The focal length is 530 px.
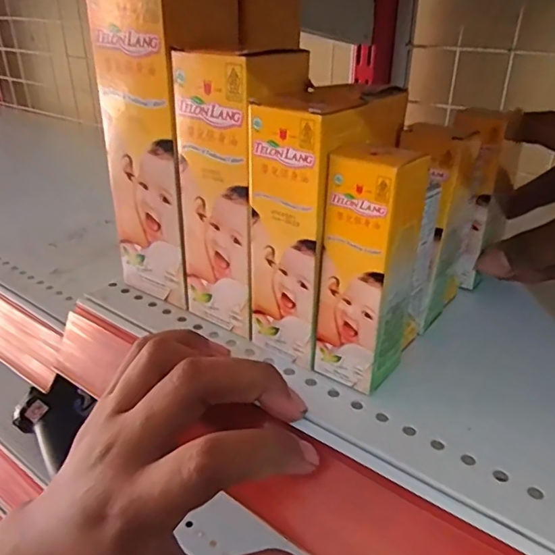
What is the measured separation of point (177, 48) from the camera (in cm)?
23.7

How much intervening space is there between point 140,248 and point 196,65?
0.376 feet

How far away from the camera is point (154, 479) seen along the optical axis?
206mm

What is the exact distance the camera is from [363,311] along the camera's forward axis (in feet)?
0.739

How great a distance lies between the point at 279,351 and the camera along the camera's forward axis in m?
0.266

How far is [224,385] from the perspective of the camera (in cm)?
21.4

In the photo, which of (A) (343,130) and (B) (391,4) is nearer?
(A) (343,130)

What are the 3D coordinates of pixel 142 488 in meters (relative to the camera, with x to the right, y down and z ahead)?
(-0.054, 0.084, 0.209)

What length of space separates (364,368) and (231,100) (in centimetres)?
13.1

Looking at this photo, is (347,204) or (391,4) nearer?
(347,204)

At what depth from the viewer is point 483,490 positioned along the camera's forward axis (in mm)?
197

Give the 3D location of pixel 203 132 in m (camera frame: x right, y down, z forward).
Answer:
(-0.034, -0.067, 0.244)

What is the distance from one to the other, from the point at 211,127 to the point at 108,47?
0.231 feet

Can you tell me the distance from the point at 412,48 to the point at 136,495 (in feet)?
1.515

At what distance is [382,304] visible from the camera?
0.221 m

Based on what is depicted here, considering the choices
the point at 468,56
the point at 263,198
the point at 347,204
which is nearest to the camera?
the point at 347,204

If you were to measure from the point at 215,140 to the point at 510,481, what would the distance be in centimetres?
18.8

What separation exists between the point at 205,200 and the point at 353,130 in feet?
0.270

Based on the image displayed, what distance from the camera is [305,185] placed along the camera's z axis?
0.218m

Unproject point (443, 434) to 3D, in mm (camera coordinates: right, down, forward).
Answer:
(69, 66, 220)

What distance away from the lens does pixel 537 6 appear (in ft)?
1.390

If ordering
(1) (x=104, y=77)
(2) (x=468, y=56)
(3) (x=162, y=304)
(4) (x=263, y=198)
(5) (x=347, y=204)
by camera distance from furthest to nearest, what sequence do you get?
(2) (x=468, y=56) → (3) (x=162, y=304) → (1) (x=104, y=77) → (4) (x=263, y=198) → (5) (x=347, y=204)
